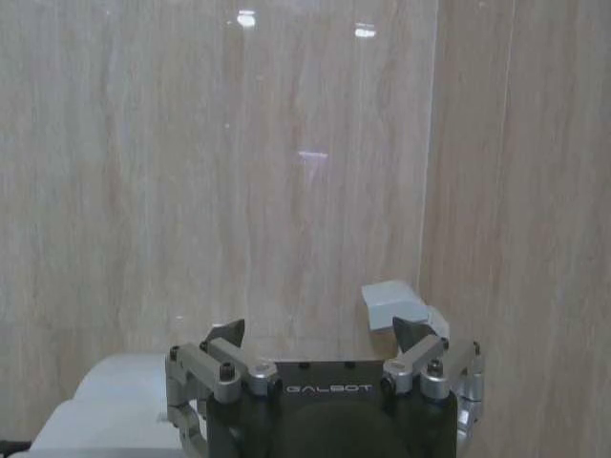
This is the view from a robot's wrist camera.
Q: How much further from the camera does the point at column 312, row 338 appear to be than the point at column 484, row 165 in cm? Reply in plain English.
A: My estimate is 22.5 cm.
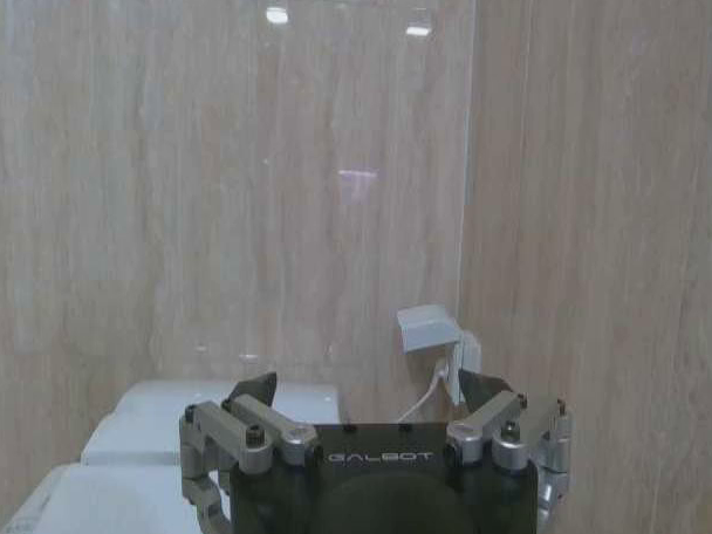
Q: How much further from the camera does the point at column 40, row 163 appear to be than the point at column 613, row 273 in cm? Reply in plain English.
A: My estimate is 39.4 cm.
